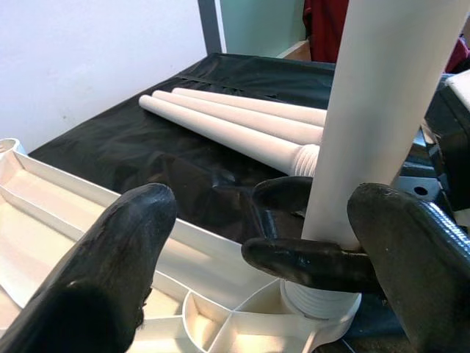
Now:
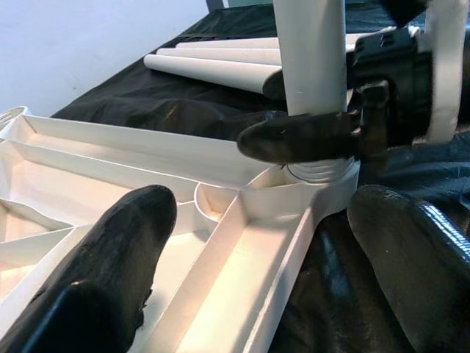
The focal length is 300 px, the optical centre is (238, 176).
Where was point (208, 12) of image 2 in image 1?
[206, 55]
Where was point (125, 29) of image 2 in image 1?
[123, 65]
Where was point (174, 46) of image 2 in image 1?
[171, 90]
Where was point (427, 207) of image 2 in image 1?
on the gripper
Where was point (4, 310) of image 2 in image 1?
out of view
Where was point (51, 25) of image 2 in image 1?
[50, 58]
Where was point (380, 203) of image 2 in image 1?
on the gripper
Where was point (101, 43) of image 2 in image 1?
[98, 78]
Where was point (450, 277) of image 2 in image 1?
on the gripper
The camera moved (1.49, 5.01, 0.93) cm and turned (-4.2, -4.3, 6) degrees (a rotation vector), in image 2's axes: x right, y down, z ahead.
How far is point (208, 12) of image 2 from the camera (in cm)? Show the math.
In image 1: (206, 55)
Lens distortion: small
With the camera's turn undone = (206, 55) rotated by (4.2, 4.3, -6) degrees = (214, 33)
Parallax in y = 33 − 12 = 21 px
Pixels from centre = 33 − 176 = -143 px
Depth = (focal length × move down − pixels from centre × move ahead) ÷ parallax = (300 × 5.01 − (-143) × 0.93) ÷ 21 = (1503 − (-132.99)) ÷ 21 = 1635.99 ÷ 21 = 77.9 cm
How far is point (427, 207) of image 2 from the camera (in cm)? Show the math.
In image 1: it moves with the camera, so can't triangulate
Estimated depth ≈ 7.0 cm
